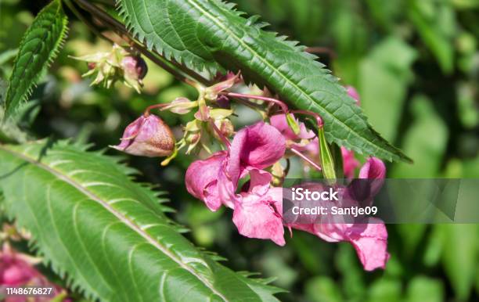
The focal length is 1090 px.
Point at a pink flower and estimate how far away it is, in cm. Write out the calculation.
Position in the image: (236, 167)
Edge pixels: (238, 131), (253, 236)
Apparent size = √((253 − 238)² + (236 − 131)²) = 106 px
Actual size ≈ 3.4 cm
Depth = focal length × actual size ÷ apparent size = 1090 × 3.4 ÷ 106 = 35.0 cm
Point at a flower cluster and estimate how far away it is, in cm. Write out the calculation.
Position in the image: (254, 165)
Edge pixels: (146, 109), (386, 231)
Apparent size = √((386 − 146)² + (231 − 109)²) = 269 px
Actual size ≈ 8.7 cm
Depth = focal length × actual size ÷ apparent size = 1090 × 8.7 ÷ 269 = 35.3 cm
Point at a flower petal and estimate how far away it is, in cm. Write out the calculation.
Position in the image: (206, 179)
Edge pixels: (208, 157), (208, 207)
Apparent size = 207 − 157 = 50 px
Actual size ≈ 1.6 cm
Depth = focal length × actual size ÷ apparent size = 1090 × 1.6 ÷ 50 = 34.9 cm
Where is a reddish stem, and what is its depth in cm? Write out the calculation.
Position in the image: (260, 98)
Edge pixels: (220, 92), (287, 106)
Apparent size = √((287 − 220)² + (106 − 92)²) = 68 px
Actual size ≈ 2.2 cm
Depth = focal length × actual size ÷ apparent size = 1090 × 2.2 ÷ 68 = 35.3 cm
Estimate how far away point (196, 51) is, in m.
0.348
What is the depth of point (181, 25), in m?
0.347
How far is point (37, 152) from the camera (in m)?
0.431
